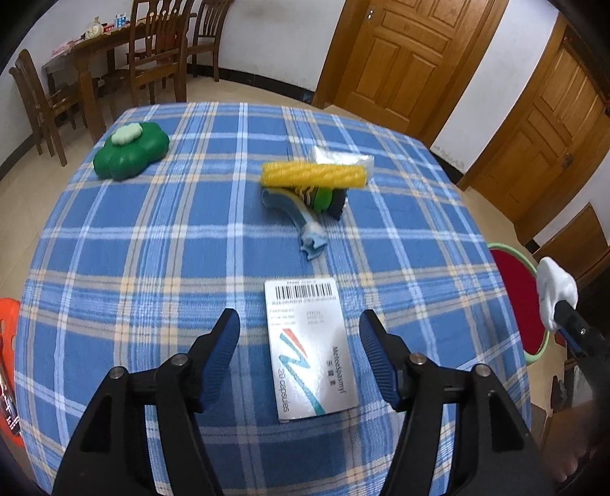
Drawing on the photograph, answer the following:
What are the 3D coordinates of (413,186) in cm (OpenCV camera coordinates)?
(15.2, -9.0, 28.6)

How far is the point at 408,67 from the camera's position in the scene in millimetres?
1212

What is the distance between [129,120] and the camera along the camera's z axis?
24.5 cm

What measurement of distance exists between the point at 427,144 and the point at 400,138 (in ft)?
4.698

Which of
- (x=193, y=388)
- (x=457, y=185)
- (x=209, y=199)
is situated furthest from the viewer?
(x=457, y=185)

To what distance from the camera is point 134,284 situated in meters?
0.141

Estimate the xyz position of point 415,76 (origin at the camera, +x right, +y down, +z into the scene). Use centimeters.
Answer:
(85.2, -132.6, 123.9)

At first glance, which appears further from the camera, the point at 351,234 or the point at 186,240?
the point at 351,234

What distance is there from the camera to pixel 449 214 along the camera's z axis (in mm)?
275

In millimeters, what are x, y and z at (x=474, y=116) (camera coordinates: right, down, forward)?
(1192, -937, 1082)

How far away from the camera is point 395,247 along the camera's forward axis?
0.706 feet

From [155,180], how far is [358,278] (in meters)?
0.215

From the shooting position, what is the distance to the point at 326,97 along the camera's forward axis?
157.5 cm

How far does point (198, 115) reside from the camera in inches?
10.78

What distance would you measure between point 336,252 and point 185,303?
0.126 m

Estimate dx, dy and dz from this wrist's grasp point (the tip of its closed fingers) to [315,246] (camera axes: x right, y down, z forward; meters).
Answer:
(0.010, -0.039, 0.041)

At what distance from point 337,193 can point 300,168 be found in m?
0.061

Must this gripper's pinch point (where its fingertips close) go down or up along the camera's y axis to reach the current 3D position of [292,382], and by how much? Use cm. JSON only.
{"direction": "down", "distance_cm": 3.8}

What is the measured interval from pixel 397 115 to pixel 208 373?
2034 millimetres

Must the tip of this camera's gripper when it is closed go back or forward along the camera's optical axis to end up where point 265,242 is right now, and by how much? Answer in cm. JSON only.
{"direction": "forward", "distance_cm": 5.5}

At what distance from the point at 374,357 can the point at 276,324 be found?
63 millimetres

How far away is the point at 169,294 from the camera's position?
0.145m

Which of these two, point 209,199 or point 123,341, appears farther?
point 209,199

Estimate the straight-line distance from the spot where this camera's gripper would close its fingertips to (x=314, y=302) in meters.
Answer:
0.018

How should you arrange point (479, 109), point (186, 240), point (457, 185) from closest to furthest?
point (186, 240)
point (479, 109)
point (457, 185)

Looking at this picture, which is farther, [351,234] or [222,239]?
[351,234]

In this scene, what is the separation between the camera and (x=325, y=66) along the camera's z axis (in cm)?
132.4
